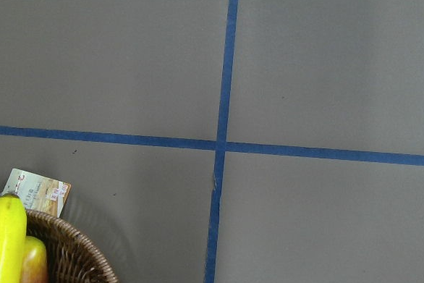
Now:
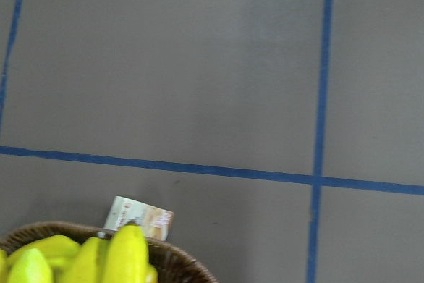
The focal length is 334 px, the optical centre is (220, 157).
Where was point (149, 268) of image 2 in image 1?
[33, 243]
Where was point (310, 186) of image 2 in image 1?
[214, 152]
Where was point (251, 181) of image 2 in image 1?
[152, 148]
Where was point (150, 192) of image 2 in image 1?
[47, 163]
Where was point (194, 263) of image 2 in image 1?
[79, 235]
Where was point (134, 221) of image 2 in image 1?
[28, 194]
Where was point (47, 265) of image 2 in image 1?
out of view
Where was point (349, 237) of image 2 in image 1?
[253, 206]
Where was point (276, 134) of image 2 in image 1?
[178, 97]
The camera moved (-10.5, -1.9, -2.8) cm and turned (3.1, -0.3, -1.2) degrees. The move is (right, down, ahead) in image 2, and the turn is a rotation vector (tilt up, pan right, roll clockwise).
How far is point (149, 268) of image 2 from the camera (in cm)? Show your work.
In image 1: (33, 243)
Lens distortion: small
Corrected for the turn = (33, 243) rotated by (-3.1, 0.3, 1.2) degrees = (30, 258)
Disparity in x = 30 - 149 = -119 px
Pixels from centre = 30 - 220 = -190 px
Depth = (focal length * move right - pixels from centre * move ahead) / disparity = (334 * (-10.5) - (-190) * (-2.8)) / (-119) = (-3507 - 532) / (-119) = -4039 / (-119) = 33.9 cm
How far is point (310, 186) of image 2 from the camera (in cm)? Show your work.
In image 1: (214, 152)
Lens distortion: small
Corrected for the turn = (214, 152) rotated by (-3.1, 0.3, 1.2) degrees = (216, 170)
Disparity in x = 216 - 310 = -94 px
Pixels from centre = 216 - 220 = -4 px
Depth = (focal length * move right - pixels from centre * move ahead) / disparity = (334 * (-10.5) - (-4) * (-2.8)) / (-94) = (-3507 - 11.2) / (-94) = -3518.2 / (-94) = 37.4 cm
